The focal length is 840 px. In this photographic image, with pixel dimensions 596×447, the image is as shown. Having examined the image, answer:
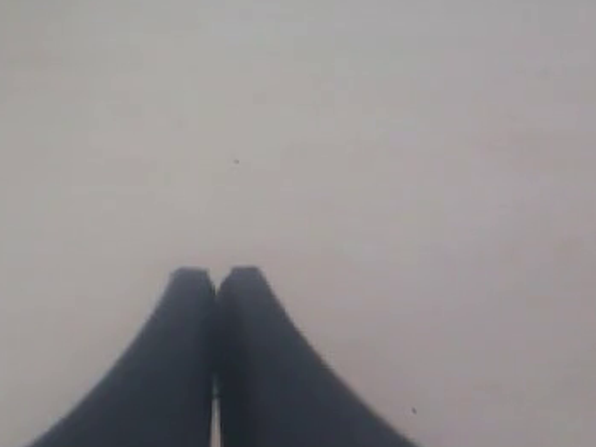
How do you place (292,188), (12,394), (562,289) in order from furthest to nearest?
(292,188) → (562,289) → (12,394)

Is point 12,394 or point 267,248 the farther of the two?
point 267,248

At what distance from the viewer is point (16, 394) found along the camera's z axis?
1.073ft

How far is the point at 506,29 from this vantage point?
54.2 centimetres

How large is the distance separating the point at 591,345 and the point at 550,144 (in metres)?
0.14

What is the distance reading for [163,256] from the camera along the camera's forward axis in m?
0.38

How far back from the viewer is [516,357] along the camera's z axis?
1.124 ft

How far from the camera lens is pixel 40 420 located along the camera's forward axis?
0.32 m

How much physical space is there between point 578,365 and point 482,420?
0.05 meters

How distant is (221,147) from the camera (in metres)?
0.45

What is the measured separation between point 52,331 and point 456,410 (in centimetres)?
16.2

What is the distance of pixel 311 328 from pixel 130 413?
27.9 cm

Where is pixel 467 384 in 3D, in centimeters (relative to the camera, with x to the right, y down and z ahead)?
(6.2, 5.9, 33.3)

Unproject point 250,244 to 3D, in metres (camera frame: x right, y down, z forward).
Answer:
(-0.022, 0.010, 0.388)

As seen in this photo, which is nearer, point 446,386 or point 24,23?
point 446,386

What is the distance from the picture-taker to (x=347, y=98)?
481 mm

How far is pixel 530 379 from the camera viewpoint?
13.18 inches

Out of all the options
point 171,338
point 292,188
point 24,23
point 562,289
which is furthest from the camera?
point 24,23

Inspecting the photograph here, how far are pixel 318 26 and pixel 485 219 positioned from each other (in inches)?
8.01

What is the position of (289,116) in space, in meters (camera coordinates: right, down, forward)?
(-0.004, -0.059, 0.468)

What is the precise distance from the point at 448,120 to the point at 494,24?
118mm

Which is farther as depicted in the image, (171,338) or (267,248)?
(267,248)

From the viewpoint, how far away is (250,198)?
41.3cm
